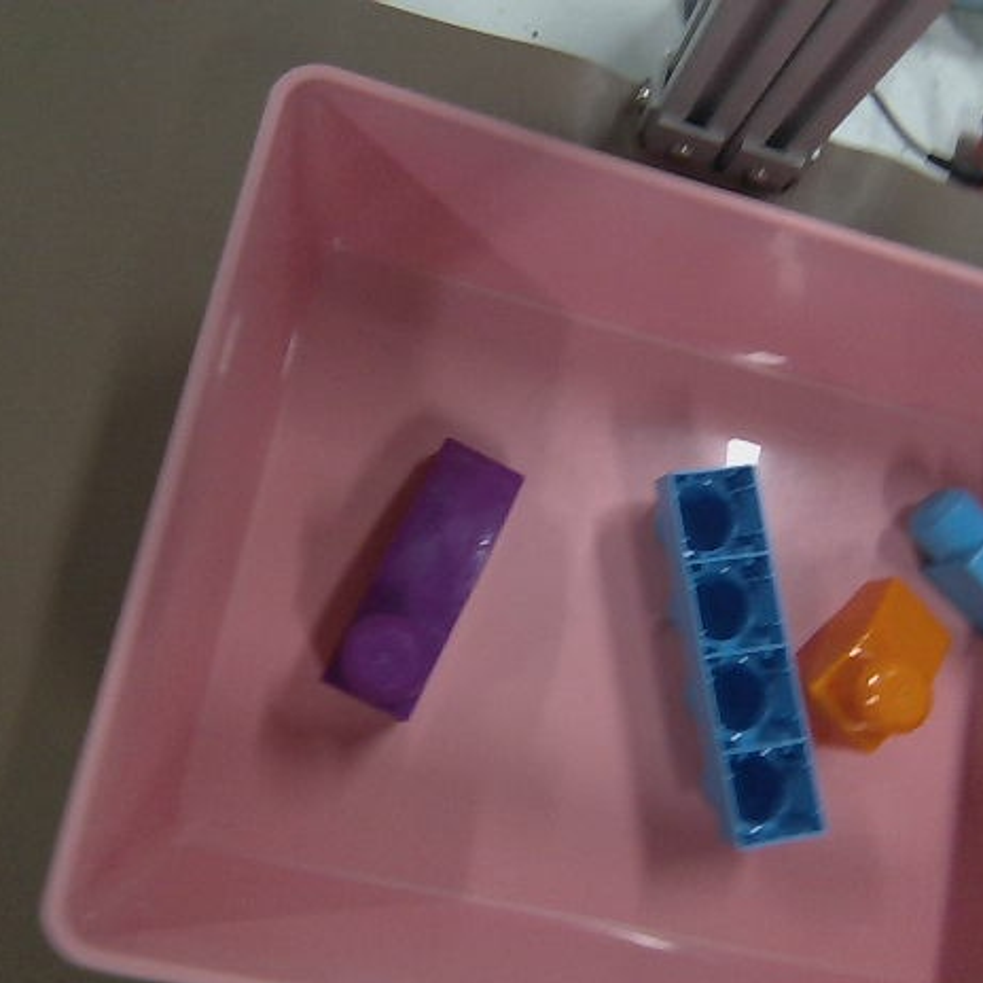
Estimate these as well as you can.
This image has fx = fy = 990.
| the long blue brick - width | 34 millimetres |
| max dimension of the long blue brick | 129 millimetres |
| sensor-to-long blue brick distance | 338 millimetres |
